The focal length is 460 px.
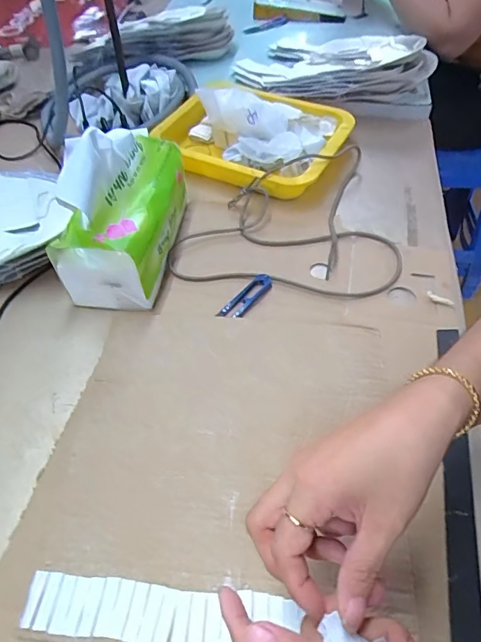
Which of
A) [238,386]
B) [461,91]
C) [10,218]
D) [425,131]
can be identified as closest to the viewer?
[238,386]

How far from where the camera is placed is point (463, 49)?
0.840m

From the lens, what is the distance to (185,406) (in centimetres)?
42.1

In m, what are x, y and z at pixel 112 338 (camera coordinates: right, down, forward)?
(-0.133, 0.018, 0.473)

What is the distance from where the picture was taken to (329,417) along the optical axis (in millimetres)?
408

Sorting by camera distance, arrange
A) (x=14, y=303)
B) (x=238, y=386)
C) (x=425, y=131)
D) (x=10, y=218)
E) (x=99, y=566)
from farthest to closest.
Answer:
(x=425, y=131), (x=10, y=218), (x=14, y=303), (x=238, y=386), (x=99, y=566)

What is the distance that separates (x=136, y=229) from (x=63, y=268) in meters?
0.088

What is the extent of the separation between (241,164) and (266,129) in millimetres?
64

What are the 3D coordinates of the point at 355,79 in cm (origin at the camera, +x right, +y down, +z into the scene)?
(16.9, -35.6, 67.3)

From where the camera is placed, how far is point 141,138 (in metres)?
0.513

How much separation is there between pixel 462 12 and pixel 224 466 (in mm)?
836

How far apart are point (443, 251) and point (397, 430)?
34.9 cm

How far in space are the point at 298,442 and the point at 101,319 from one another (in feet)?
0.821

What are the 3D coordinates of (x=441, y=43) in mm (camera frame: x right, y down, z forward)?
(355, -490, 805)

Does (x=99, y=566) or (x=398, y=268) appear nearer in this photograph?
(x=99, y=566)

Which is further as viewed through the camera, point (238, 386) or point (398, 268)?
point (398, 268)

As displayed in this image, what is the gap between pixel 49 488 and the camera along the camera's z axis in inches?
15.26

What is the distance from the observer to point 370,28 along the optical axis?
0.920 m

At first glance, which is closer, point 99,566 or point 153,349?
point 99,566

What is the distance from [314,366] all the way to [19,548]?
0.291 meters

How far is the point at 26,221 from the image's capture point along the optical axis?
565 mm

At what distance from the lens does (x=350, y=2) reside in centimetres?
94.9

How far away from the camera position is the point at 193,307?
500mm
